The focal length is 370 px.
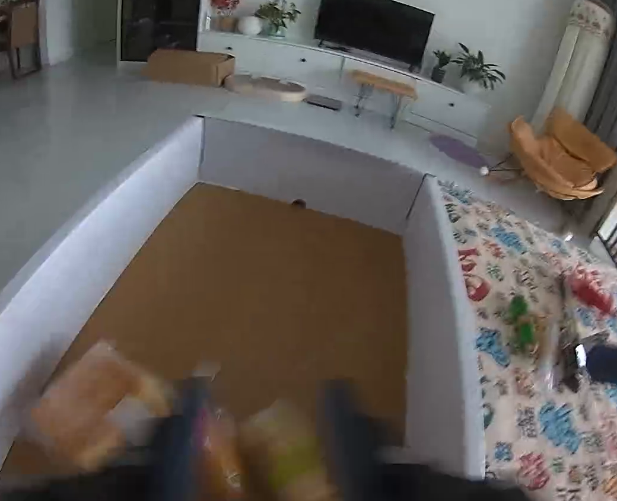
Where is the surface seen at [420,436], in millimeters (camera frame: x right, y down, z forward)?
(86, 132, 233)

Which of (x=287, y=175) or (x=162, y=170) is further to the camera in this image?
(x=287, y=175)

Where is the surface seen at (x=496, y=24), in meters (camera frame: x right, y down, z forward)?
(1.495, -1.775, 2.156)

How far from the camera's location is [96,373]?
0.19m

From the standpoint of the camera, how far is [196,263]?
364 mm

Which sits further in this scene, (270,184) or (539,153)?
(539,153)

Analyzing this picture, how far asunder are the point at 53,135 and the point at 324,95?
191.3 cm

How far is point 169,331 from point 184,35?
3.03 metres

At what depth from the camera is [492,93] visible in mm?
2483

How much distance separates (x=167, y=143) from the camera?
0.36 metres

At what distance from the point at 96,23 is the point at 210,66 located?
182.7 cm

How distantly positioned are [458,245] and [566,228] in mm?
2153

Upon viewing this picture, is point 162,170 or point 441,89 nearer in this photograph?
point 162,170

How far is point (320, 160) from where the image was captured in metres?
0.44

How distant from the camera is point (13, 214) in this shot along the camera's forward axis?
46.45 inches

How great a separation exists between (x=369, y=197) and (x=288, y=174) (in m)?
0.11

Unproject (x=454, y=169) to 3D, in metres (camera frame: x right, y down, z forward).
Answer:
(0.928, -0.523, 2.153)

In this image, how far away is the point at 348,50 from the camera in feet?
8.32

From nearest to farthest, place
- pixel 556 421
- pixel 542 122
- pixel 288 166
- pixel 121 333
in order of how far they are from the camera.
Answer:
pixel 121 333 < pixel 556 421 < pixel 288 166 < pixel 542 122

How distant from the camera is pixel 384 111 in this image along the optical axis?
8.548 feet

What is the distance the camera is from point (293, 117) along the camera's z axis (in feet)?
7.37

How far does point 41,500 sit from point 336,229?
1.414ft

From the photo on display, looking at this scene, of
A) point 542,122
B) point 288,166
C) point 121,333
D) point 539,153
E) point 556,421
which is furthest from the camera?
point 542,122
